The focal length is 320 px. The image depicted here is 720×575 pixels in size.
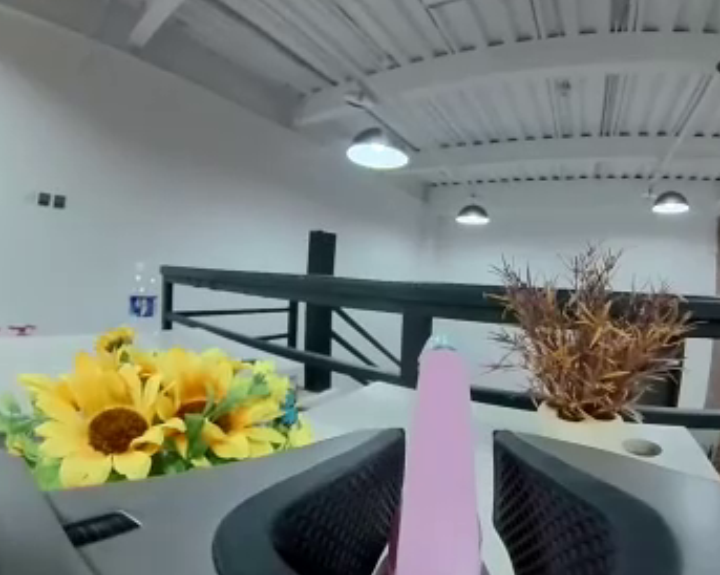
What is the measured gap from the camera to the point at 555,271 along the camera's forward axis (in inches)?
154.35

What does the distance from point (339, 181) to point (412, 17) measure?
2.294m

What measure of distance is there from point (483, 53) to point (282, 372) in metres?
2.513

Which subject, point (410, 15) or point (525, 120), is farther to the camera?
point (525, 120)

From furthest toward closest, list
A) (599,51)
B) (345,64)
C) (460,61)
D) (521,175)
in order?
(521,175) → (345,64) → (460,61) → (599,51)

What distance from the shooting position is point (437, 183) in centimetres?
496.3

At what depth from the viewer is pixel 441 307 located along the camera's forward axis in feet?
2.059

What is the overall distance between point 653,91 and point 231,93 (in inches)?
149.54

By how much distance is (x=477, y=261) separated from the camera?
4.640 metres

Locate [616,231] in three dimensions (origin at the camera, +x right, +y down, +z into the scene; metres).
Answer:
(3.466, -0.758, 3.369)

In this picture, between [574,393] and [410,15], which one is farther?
[410,15]

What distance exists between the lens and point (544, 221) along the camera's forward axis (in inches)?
156.83

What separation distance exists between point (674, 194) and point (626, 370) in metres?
3.865

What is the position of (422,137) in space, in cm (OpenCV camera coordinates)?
(70.2, -184.5, 359.8)

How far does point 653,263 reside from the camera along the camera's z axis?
3065mm

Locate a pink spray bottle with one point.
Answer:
(437, 513)

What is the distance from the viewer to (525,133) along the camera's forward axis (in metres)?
2.981

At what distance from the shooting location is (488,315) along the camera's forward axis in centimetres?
56.0
